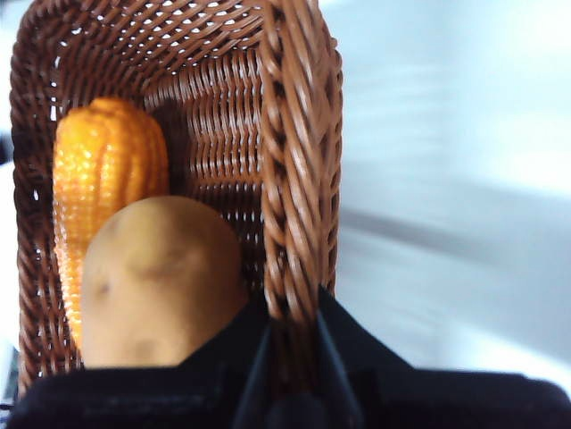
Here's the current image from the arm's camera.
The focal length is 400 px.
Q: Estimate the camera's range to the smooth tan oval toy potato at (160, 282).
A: 5.5 inches
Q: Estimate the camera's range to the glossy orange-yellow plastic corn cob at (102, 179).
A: 7.4 inches
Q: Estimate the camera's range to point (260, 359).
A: 3.4 inches
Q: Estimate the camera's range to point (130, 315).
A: 5.4 inches
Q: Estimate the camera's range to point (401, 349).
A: 8.6 inches
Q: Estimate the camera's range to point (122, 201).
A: 7.4 inches
